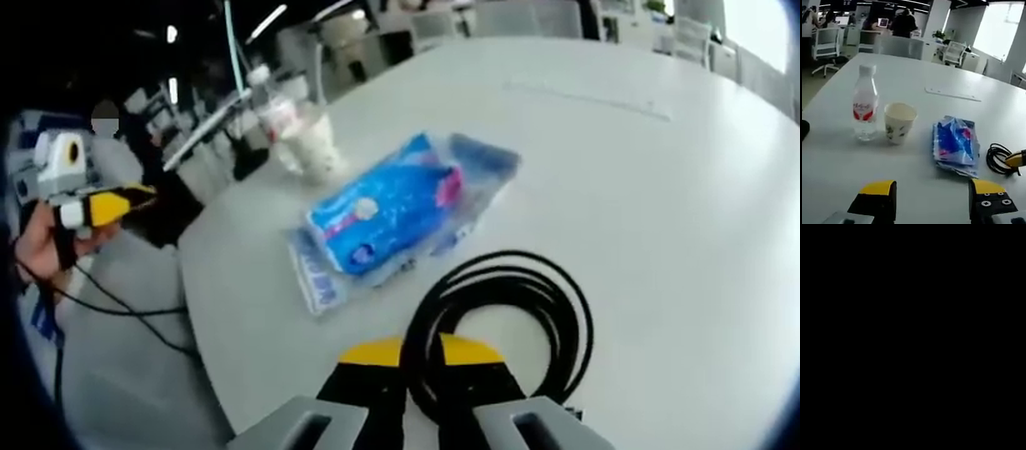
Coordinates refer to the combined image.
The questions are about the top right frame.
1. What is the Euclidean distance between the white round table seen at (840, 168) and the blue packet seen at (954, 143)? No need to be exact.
Approximately 0.25 meters
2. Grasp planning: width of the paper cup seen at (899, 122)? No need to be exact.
Approximately 0.06 meters
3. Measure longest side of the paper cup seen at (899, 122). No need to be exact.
Approximately 0.09 meters
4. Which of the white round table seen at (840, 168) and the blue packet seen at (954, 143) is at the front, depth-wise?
The white round table
